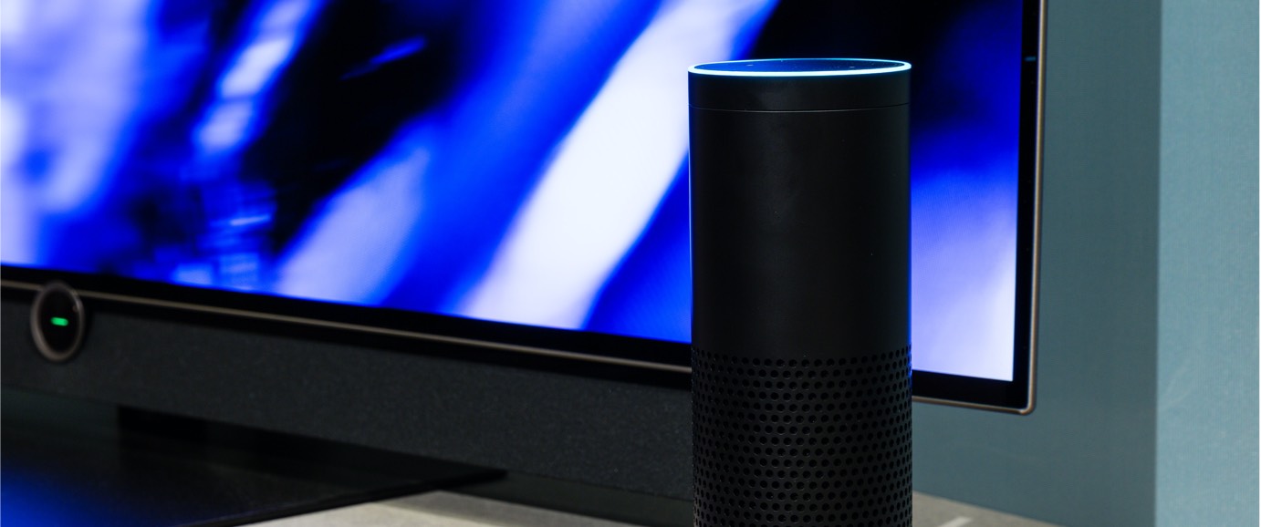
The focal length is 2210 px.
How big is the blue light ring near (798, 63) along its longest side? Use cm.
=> 8.3 centimetres
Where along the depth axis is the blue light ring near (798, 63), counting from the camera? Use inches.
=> 32.7 inches
